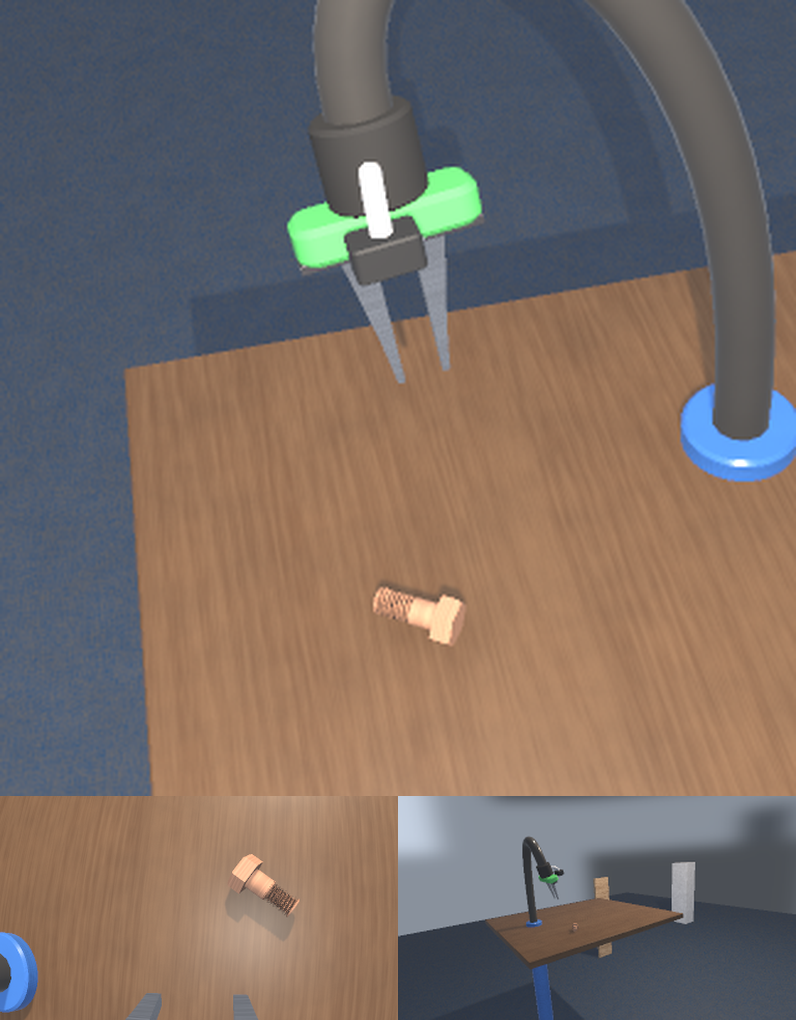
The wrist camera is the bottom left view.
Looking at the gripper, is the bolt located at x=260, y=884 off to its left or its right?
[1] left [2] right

[2]

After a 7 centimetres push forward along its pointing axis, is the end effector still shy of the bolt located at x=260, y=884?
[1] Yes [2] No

[1]

